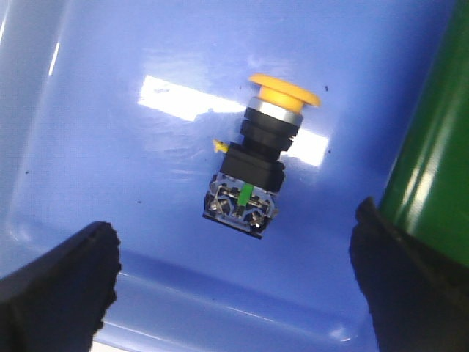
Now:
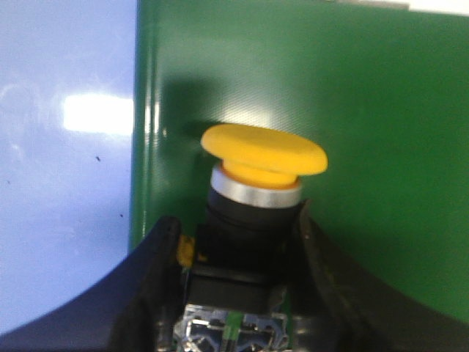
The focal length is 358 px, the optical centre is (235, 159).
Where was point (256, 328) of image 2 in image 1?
moved
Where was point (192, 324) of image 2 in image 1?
moved
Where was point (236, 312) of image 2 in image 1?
moved
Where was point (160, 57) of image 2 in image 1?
out of view
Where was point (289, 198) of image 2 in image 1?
moved
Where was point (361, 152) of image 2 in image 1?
out of view
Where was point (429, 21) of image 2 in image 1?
out of view
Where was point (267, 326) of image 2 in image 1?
moved
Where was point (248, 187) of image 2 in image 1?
moved
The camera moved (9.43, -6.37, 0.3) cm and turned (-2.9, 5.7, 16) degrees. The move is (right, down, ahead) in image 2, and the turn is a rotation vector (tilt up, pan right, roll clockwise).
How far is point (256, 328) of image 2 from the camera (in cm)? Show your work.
Same point in image 1: it moved, so can't triangulate
Depth ≈ 11.7 cm
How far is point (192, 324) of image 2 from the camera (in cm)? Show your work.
Same point in image 1: it moved, so can't triangulate
Depth ≈ 11.4 cm
